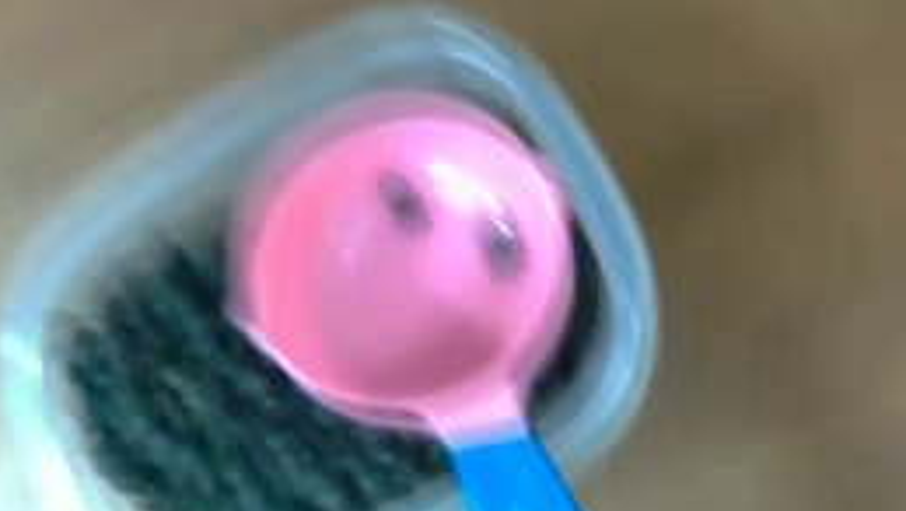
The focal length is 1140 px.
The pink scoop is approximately 7.7cm in width.
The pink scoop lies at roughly 25.1cm from the camera.
